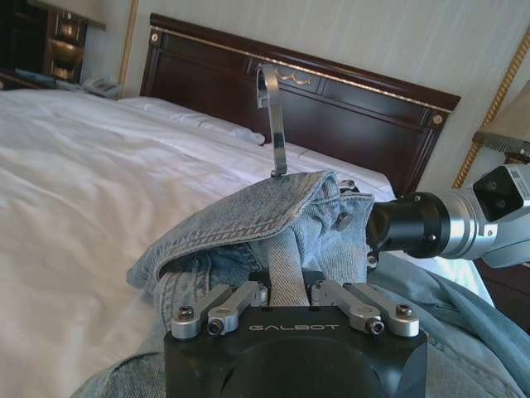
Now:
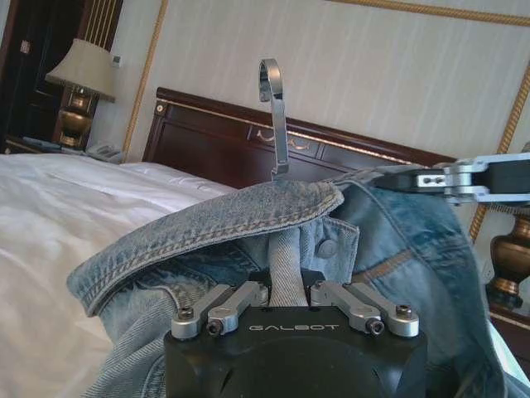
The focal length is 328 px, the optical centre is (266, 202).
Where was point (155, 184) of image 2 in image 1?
[160, 123]
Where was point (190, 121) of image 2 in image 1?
[188, 52]
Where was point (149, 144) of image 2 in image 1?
[146, 77]
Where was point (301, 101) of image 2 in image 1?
[303, 31]
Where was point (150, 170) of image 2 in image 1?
[150, 106]
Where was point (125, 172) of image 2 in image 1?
[127, 109]
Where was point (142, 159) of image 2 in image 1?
[140, 93]
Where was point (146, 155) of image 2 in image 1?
[144, 89]
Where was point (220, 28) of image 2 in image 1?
out of view
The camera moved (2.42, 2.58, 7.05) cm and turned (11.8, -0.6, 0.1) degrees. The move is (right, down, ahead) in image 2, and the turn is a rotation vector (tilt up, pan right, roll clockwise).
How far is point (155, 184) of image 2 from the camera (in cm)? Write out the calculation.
Same point in image 1: (160, 123)
Lens distortion: small
Without the rotation = (160, 123) rotated by (-11.8, 0.6, -0.1) degrees = (167, 192)
Shift in x = 167 - 155 = 12 px
Pixels from centre = 167 - 266 = -99 px
Depth = (focal length · move right - pixels from centre · move ahead) / shift = (328 · 2.42 - (-99) · 7.05) / 12 = (793.76 - (-697.95)) / 12 = 1491.71 / 12 = 124.3 cm
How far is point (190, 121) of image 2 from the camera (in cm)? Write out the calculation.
Same point in image 1: (188, 52)
Lens distortion: small
Without the rotation = (188, 52) rotated by (-11.8, 0.6, -0.1) degrees = (197, 128)
Shift in x = 197 - 190 = 7 px, too small to triangulate
Depth ≈ 220.8 cm
